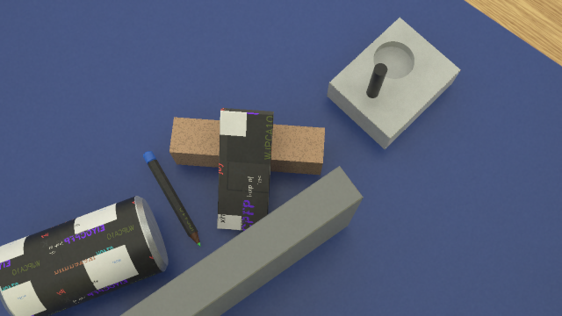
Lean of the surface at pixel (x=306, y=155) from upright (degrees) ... 90
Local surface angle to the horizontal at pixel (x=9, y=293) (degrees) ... 21
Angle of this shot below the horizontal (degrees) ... 74
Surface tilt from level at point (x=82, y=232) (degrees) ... 24
